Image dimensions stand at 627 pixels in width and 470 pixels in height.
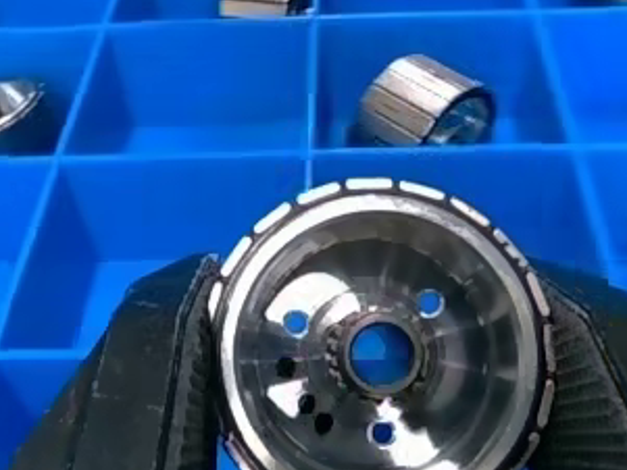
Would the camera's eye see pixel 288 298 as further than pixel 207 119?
No

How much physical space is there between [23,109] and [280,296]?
123mm

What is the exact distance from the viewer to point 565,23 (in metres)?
0.20

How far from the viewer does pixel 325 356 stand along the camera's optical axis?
8.9 cm

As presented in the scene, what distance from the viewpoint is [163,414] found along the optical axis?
0.07 meters

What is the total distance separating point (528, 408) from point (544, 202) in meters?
0.10

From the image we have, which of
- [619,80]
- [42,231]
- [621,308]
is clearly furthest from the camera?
[619,80]

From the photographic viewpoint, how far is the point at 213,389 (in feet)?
0.28

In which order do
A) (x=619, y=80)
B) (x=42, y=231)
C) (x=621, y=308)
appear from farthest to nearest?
(x=619, y=80) → (x=42, y=231) → (x=621, y=308)

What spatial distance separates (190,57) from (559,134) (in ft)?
0.30

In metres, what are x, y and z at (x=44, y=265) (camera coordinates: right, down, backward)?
(-0.054, 0.006, -0.162)

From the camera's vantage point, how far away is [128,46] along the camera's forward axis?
0.20 metres

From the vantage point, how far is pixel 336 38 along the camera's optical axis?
20.1 centimetres

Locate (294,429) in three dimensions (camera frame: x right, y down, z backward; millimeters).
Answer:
(-2, 20, -87)

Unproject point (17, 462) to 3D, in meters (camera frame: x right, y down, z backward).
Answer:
(-0.024, 0.018, -0.065)

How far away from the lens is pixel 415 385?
0.290ft

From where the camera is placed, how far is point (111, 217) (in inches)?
6.99

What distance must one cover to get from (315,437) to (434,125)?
0.11 metres

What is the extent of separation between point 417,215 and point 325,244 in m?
0.01

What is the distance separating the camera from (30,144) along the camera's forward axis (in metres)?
0.19

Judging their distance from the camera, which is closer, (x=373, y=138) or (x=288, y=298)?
(x=288, y=298)
